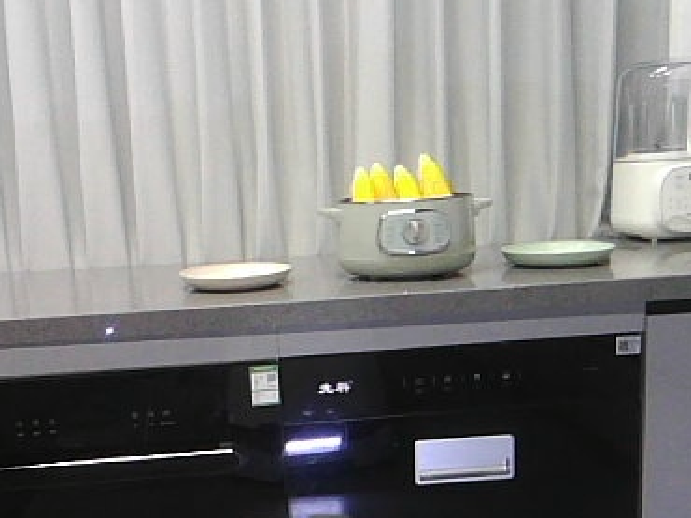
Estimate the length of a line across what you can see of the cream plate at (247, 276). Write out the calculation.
Actual size ≈ 17.2 cm
Endpoints: (182, 276), (284, 276)
Apparent size = 284 − 182 = 102 px
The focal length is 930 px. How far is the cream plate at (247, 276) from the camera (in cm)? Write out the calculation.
Depth = focal length × actual size ÷ apparent size = 930 × 17.2 ÷ 102 = 156.8 cm
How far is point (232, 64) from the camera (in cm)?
193.5
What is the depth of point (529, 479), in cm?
150.3
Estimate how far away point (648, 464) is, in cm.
151.2
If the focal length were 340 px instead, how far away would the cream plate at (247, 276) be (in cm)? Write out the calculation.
Depth = focal length × actual size ÷ apparent size = 340 × 17.2 ÷ 102 = 57.3 cm
